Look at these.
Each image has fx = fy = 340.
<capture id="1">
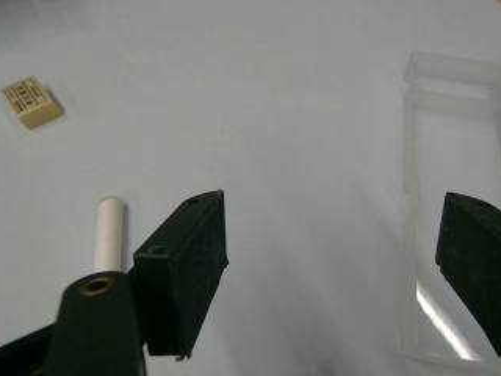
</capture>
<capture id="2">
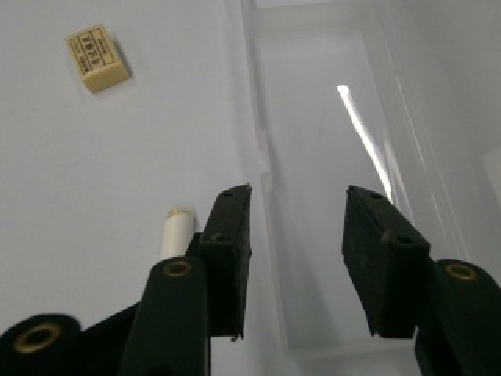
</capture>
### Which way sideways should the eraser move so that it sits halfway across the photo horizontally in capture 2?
right

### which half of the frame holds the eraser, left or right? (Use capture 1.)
left

